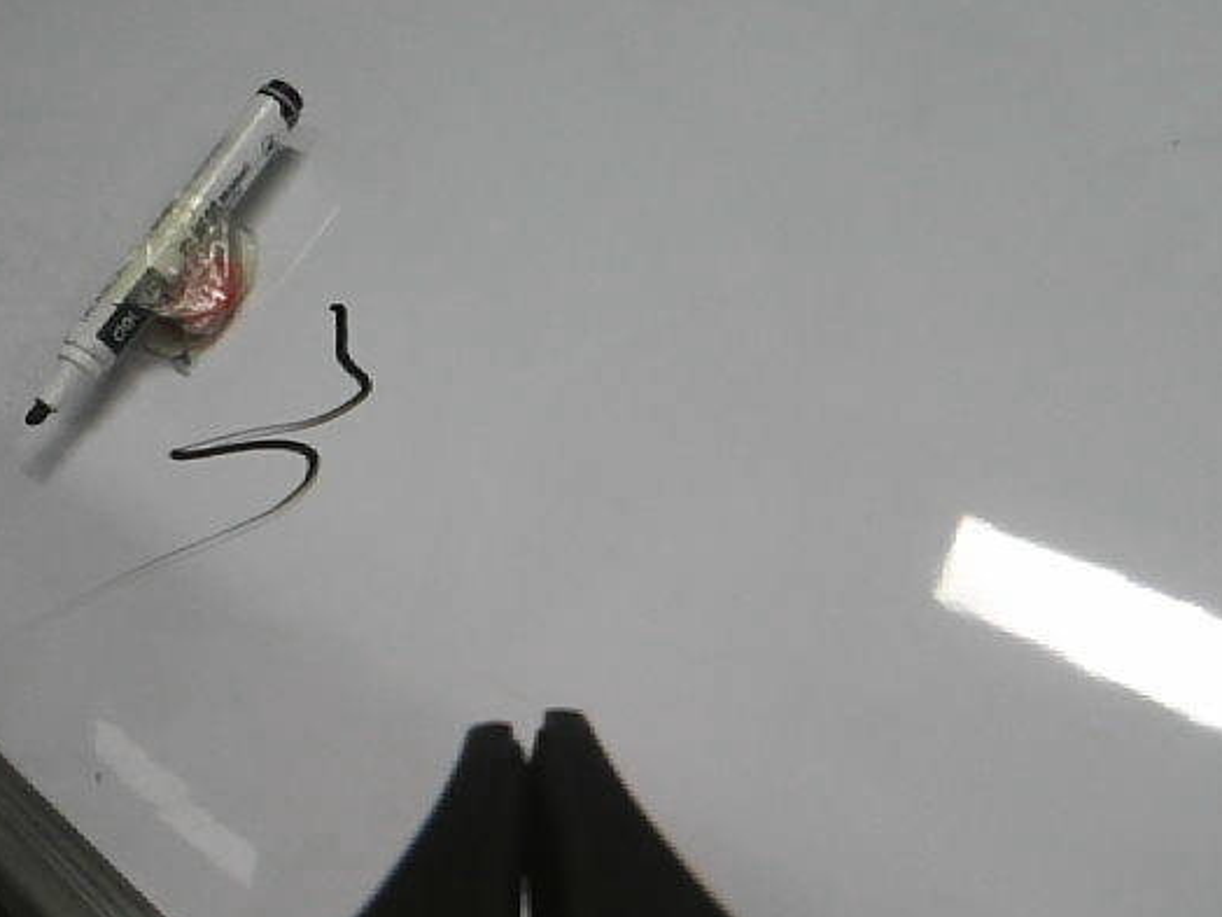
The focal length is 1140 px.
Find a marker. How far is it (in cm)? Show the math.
Pixel: (229, 171)
Edge pixels: (34, 423), (292, 89)
Apparent span = sqrt((292 - 34)^2 + (423 - 89)^2) = 422 px
Real span ≈ 13.6 cm
Depth = focal length * real span / apparent span = 1140 * 13.6 / 422 = 36.7 cm
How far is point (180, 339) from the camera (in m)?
0.359
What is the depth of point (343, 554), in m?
0.309
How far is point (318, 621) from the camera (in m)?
0.300
